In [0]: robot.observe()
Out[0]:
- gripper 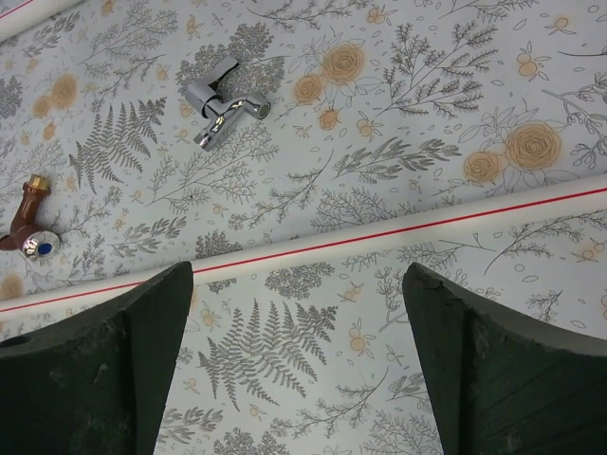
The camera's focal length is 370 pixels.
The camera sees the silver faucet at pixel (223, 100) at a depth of thirty-nine centimetres.
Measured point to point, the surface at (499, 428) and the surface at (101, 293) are forty-one centimetres apart.
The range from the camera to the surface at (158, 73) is forty-two centimetres.
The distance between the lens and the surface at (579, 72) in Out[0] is twenty-nine centimetres.
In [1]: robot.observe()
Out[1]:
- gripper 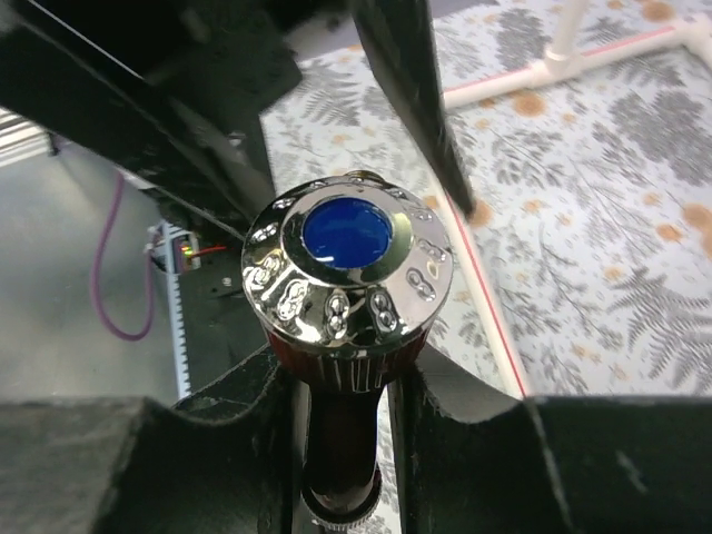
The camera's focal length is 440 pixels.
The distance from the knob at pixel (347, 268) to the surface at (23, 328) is sixty-six centimetres.
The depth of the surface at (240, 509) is six centimetres.
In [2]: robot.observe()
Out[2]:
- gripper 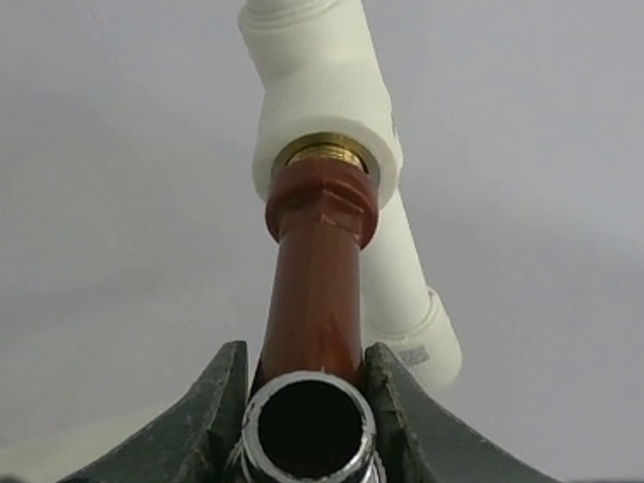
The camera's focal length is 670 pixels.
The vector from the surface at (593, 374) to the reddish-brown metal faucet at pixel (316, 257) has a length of forty-six centimetres.
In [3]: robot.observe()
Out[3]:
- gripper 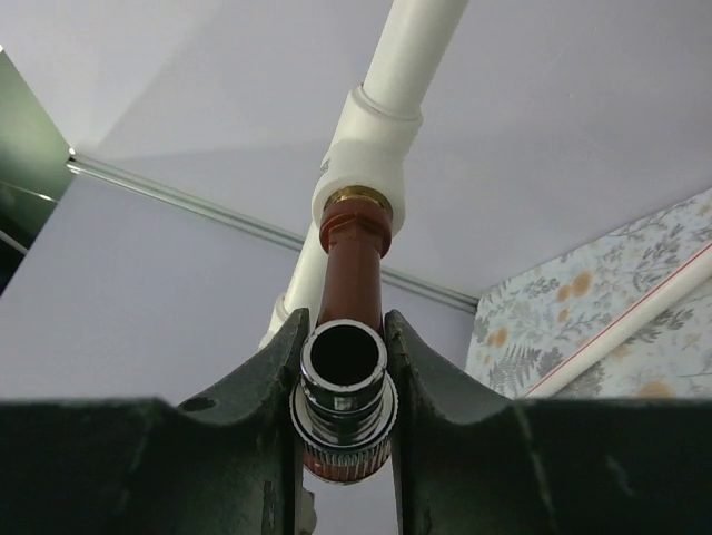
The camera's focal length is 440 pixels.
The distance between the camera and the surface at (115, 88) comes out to sixty-six centimetres.
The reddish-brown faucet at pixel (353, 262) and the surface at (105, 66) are sixty-seven centimetres apart.
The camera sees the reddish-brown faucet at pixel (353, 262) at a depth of fourteen centimetres.
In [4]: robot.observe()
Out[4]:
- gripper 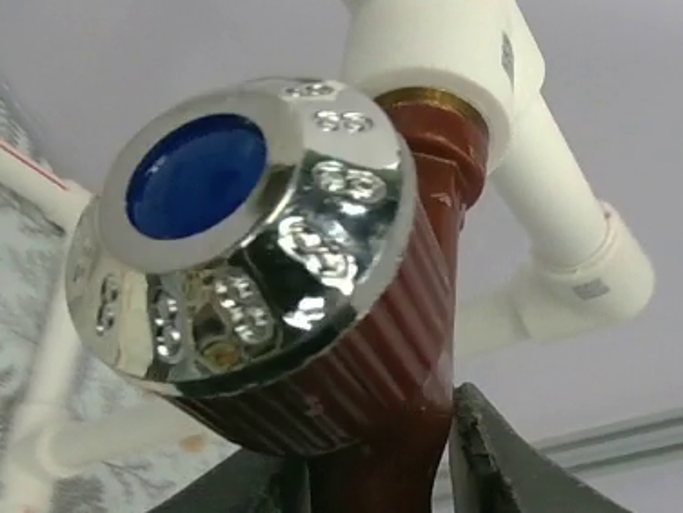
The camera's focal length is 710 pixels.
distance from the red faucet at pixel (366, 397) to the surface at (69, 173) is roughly fifty-four centimetres
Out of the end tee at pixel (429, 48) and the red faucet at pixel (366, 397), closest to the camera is the red faucet.
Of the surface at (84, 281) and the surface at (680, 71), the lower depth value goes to the surface at (84, 281).
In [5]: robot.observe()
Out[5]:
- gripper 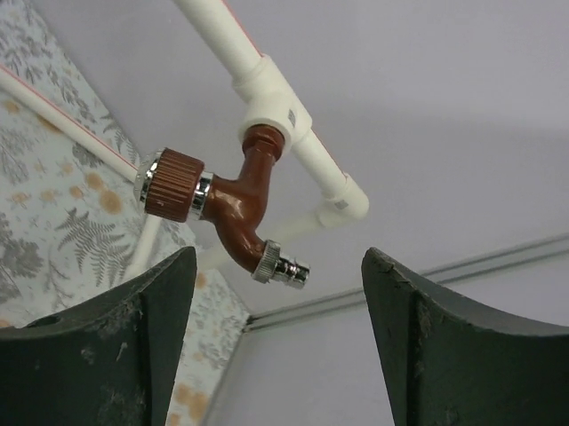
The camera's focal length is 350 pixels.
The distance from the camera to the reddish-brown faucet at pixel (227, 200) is nineteen centimetres.
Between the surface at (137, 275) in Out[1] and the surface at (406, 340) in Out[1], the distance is fifty-eight centimetres.
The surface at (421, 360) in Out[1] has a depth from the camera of ten centimetres.
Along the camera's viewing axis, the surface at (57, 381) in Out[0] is seven centimetres out.
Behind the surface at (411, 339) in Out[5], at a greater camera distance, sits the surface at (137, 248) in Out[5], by forty-seven centimetres.
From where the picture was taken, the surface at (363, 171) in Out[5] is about fifty-eight centimetres away.
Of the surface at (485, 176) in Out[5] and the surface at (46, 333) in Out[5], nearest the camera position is the surface at (46, 333) in Out[5].
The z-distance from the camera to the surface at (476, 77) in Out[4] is fourteen centimetres.
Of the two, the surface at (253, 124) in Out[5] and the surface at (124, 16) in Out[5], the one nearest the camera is the surface at (253, 124) in Out[5].
